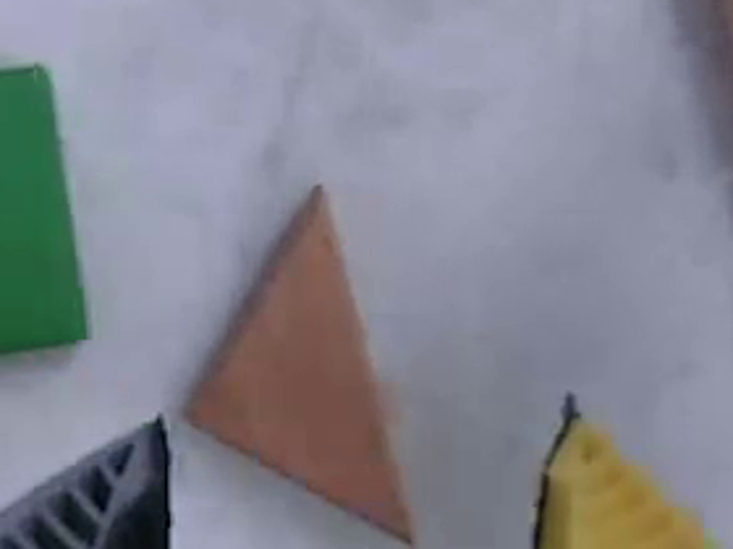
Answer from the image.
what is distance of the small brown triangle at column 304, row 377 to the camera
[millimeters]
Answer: I'd estimate 149 mm.
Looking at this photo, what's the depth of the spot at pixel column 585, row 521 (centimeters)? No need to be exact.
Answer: It's about 11 cm away.
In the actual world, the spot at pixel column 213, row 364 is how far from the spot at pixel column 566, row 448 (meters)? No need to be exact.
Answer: roughly 0.05 m
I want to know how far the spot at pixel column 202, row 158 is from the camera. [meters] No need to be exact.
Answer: It's roughly 0.15 m from the lens.
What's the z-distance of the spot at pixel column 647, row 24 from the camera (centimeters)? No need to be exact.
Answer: The depth is 16 cm.
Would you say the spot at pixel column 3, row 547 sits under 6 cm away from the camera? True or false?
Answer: false
